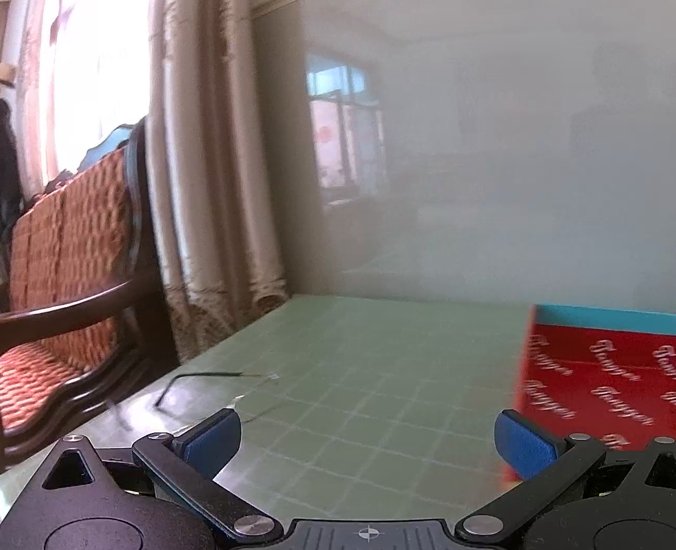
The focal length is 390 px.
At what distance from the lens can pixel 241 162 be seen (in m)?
0.594

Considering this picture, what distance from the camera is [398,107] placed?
20.52 inches

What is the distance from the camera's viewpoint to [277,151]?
0.649 metres

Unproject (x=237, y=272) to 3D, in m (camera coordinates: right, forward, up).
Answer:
(-0.170, 0.648, 0.006)

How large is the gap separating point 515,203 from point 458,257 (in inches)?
4.41

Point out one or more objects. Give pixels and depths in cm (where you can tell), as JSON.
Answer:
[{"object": "curtain", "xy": [208, 166], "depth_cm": 59.9}, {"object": "thin black wire", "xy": [221, 374]}, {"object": "wooden bench", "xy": [57, 313], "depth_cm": 50.1}]

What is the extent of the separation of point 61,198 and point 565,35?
1.259 metres

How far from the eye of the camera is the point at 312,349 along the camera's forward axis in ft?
1.398

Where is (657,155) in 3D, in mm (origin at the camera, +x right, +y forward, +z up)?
(388, 348, 164)

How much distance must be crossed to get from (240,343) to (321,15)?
524 mm

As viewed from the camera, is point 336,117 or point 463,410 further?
point 336,117

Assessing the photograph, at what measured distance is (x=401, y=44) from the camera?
492mm

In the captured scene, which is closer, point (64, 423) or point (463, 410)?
point (463, 410)

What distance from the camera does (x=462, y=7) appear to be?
0.429 m

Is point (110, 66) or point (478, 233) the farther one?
point (110, 66)

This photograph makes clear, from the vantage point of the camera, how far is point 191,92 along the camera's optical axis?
547 millimetres

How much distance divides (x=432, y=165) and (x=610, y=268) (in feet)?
0.914

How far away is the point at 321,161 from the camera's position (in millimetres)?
608
